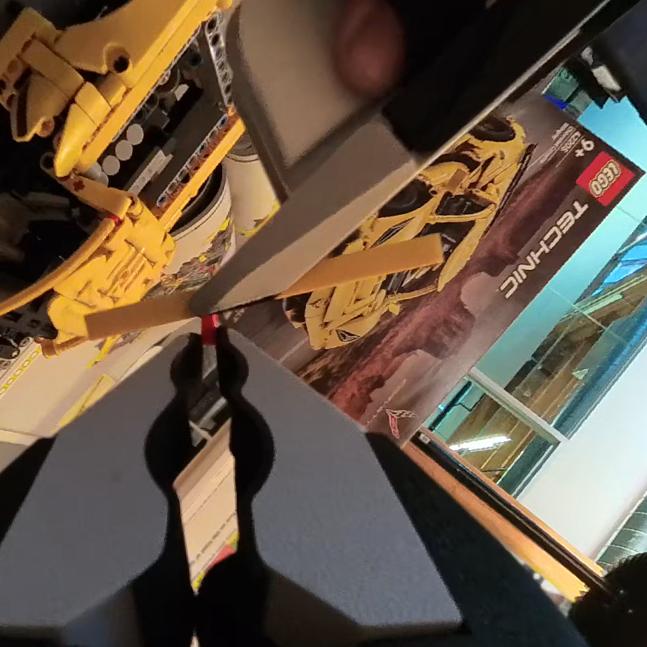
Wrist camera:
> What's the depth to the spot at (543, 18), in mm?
116 millimetres
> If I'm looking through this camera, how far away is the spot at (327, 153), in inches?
5.2 inches
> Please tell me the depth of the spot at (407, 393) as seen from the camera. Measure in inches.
22.0 inches
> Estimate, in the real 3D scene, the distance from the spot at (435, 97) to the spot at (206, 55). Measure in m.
0.150 metres
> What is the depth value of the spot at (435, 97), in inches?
4.8 inches
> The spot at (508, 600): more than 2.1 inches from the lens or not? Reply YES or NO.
YES
